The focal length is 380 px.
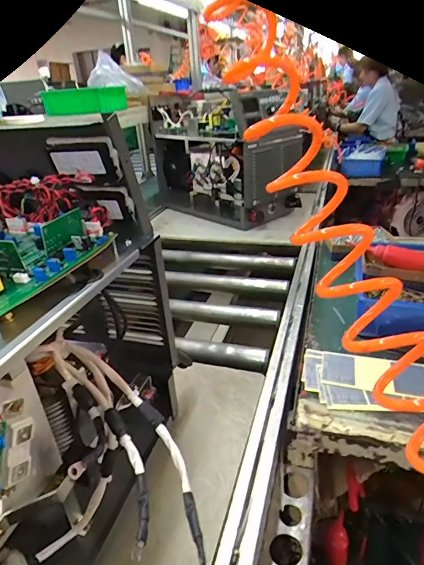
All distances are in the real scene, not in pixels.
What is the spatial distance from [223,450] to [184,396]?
0.12 m

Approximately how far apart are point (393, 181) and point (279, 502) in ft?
6.88

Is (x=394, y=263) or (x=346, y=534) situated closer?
(x=346, y=534)

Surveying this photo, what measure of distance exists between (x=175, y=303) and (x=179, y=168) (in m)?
0.88

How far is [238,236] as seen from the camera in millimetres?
1371

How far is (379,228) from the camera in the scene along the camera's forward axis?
1141mm

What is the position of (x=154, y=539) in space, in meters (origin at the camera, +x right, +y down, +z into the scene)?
(-0.066, 0.296, 0.438)

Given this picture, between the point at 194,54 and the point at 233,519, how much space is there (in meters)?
1.87

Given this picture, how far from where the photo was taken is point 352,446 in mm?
531

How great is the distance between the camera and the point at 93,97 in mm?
1221

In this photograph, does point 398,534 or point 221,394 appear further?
point 398,534

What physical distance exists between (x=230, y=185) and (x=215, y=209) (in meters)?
0.18

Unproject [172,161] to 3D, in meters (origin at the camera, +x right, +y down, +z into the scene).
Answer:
(-0.170, -0.517, 1.623)

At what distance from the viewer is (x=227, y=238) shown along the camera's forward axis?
136.2cm

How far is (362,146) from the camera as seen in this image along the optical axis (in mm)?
2281

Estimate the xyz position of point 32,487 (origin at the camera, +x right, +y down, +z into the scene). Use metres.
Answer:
(-0.190, 0.218, 0.404)

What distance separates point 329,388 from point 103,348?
35.7cm

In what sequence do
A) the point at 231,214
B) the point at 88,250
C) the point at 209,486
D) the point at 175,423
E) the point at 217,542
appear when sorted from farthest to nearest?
the point at 231,214 → the point at 175,423 → the point at 209,486 → the point at 217,542 → the point at 88,250

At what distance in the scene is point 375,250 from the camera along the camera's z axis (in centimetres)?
87.6

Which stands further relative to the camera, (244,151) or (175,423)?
(244,151)

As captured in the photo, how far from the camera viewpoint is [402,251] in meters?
0.86

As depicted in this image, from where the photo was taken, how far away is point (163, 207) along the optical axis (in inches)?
68.68

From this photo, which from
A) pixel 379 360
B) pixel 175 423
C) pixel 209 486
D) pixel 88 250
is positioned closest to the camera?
pixel 88 250
